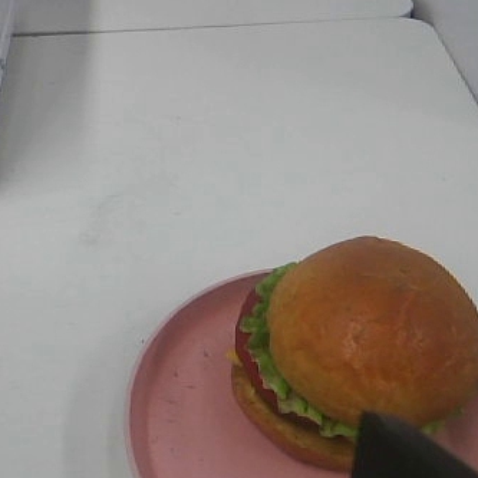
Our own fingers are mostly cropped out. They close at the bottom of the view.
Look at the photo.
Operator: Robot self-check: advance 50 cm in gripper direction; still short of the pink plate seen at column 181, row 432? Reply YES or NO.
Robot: NO
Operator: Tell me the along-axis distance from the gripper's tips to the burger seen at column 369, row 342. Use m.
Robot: The burger seen at column 369, row 342 is 0.188 m ahead.
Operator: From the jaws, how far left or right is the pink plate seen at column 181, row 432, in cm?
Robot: 2.5 cm right to line up with the pink plate seen at column 181, row 432.
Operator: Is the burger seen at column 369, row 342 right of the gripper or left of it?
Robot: Easy: right.
